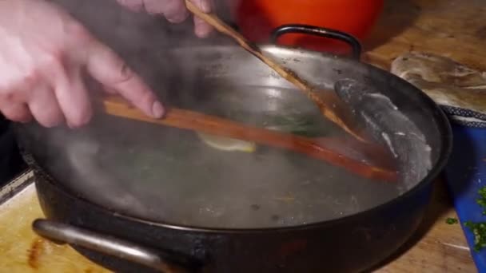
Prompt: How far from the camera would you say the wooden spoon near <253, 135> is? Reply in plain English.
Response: In camera coordinates, the wooden spoon near <253, 135> has a depth of 91.7 cm.

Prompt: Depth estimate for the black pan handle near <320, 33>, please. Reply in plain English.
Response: Measured from the camera, the black pan handle near <320, 33> is 107.3 cm away.

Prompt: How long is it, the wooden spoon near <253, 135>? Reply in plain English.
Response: Taking its longest dimension, the wooden spoon near <253, 135> measures about 28.9 cm.

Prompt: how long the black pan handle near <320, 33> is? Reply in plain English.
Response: The longest side of the black pan handle near <320, 33> is approximately 10.0 cm.

